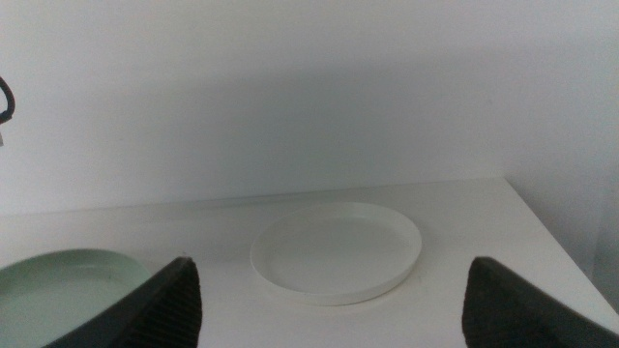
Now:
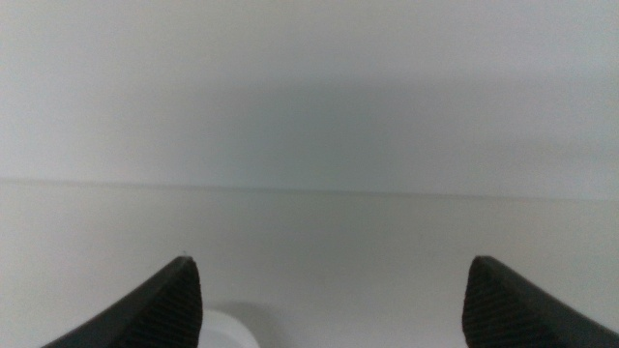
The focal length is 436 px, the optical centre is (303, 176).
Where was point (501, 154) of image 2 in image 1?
[363, 143]
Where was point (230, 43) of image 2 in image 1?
[138, 50]
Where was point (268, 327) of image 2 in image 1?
hidden
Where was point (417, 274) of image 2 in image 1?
[298, 232]
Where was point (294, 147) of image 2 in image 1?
[193, 151]
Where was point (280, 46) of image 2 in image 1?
[180, 52]
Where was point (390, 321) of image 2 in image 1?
[271, 260]
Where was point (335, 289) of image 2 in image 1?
[223, 250]
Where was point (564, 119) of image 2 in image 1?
[401, 106]
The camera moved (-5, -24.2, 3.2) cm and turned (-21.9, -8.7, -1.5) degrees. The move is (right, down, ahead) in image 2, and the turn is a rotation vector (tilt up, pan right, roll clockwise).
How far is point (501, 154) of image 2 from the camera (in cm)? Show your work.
Same point in image 1: (363, 143)
Lens distortion: small
With the camera's turn undone = (363, 143) rotated by (21.9, 8.7, 1.5) degrees = (448, -41)
Parallax in y = -41 − 154 = -195 px
Pixels from centre = -41 − 176 = -217 px
Depth = (focal length × move down − pixels from centre × move ahead) ÷ parallax = (436 × (-24.2) − (-217) × 3.2) ÷ (-195) = (-10551.2 − (-694.4)) ÷ (-195) = -9856.8 ÷ (-195) = 50.5 cm
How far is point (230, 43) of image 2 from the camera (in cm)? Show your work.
Same point in image 1: (138, 50)
Lens distortion: small
With the camera's turn undone = (138, 50) rotated by (21.9, 8.7, 1.5) degrees = (191, -157)
Parallax in y = -157 − 43 = -200 px
Pixels from centre = -157 − 176 = -333 px
Depth = (focal length × move down − pixels from centre × move ahead) ÷ parallax = (436 × (-24.2) − (-333) × 3.2) ÷ (-200) = (-10551.2 − (-1065.6)) ÷ (-200) = -9485.6 ÷ (-200) = 47.4 cm
